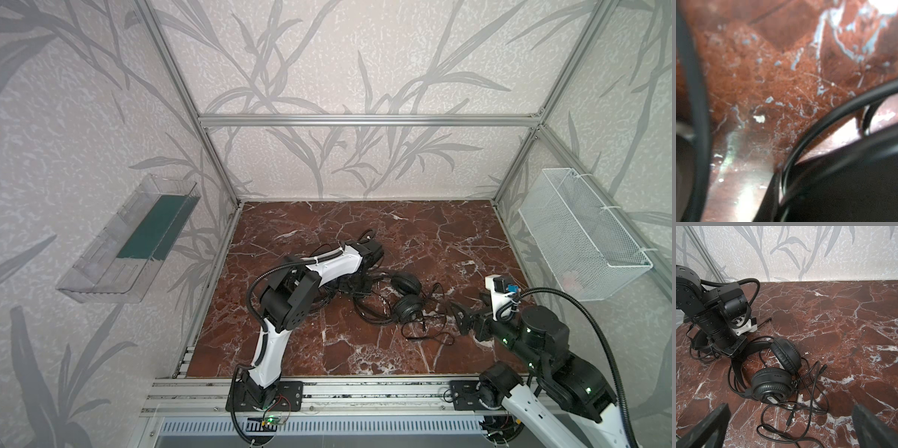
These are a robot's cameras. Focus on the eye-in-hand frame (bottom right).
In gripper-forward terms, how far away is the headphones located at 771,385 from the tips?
Roughly 12.4 cm.

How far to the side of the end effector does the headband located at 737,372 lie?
15.1 cm to the left.

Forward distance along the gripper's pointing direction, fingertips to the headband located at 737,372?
Roughly 23.2 cm.

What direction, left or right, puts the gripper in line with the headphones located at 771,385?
Left.

